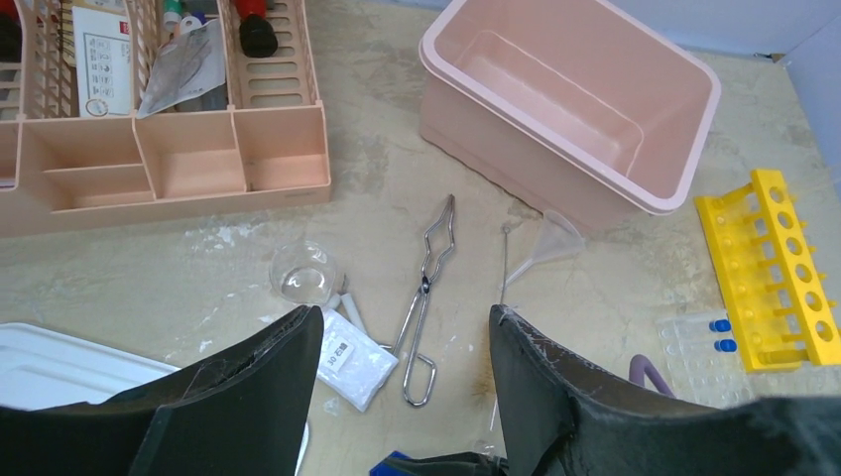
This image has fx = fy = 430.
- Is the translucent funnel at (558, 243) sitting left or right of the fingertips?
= right
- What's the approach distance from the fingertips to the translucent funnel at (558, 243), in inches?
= 10.2
